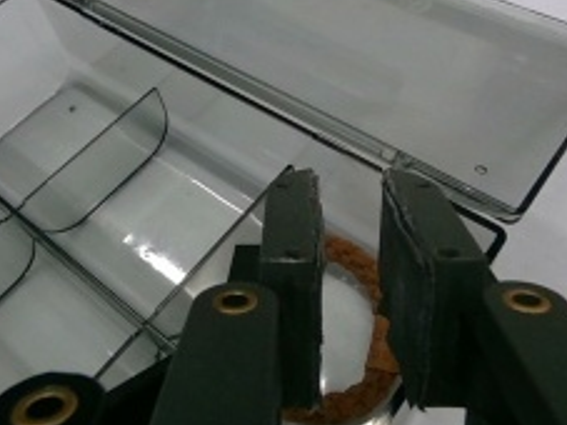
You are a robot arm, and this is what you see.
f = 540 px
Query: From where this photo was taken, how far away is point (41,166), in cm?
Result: About 20.2 cm.
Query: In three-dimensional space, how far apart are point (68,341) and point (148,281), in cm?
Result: About 2.8 cm.
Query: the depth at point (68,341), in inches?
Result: About 6.4 in.
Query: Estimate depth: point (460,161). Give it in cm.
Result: About 18.0 cm.
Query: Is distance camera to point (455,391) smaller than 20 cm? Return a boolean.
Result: True
